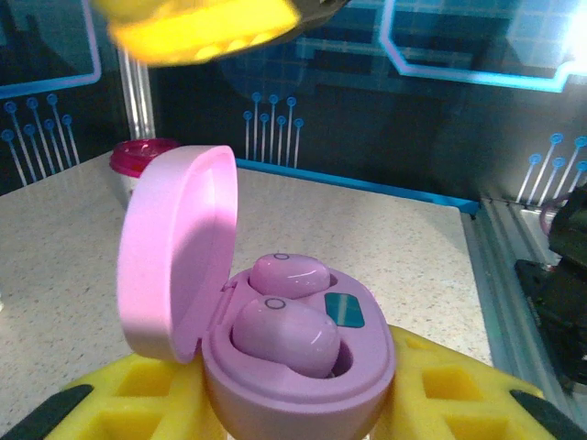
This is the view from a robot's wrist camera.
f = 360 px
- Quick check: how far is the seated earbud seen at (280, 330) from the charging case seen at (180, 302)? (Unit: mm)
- They're about 26 millimeters apart.
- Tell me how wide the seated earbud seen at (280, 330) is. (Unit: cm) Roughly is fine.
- Something like 1 centimeter.
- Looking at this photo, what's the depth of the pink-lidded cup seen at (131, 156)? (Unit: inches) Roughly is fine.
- About 17 inches.
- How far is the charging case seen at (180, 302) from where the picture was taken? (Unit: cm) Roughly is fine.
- Somewhere near 7 centimeters.
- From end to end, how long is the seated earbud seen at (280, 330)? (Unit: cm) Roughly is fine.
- Looks like 2 centimeters.
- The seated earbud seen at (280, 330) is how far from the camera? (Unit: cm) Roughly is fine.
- About 6 centimeters.
